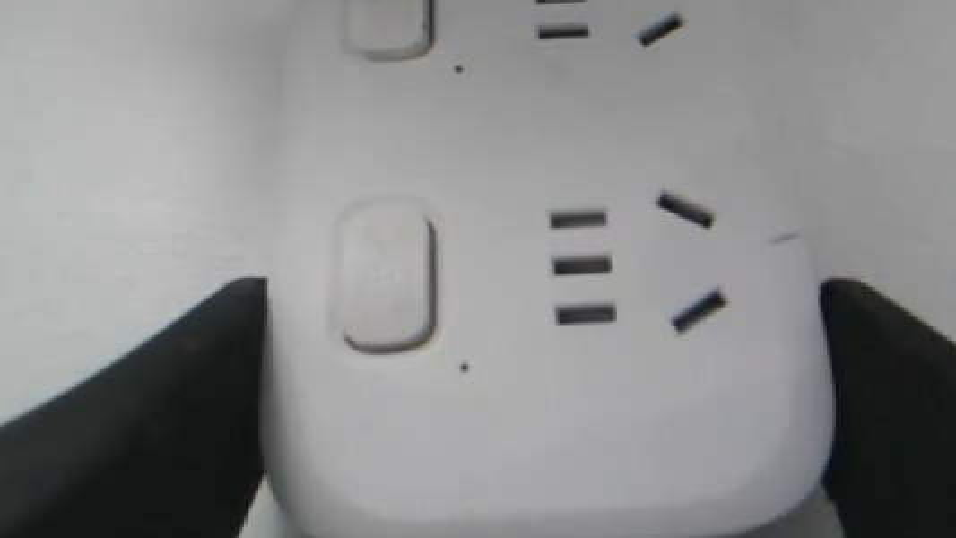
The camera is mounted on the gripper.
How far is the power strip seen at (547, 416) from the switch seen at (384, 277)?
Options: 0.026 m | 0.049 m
0.026 m
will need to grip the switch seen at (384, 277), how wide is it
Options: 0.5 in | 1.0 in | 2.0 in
0.5 in
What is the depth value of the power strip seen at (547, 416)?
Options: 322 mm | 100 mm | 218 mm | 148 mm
100 mm
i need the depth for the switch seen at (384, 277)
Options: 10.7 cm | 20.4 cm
10.7 cm
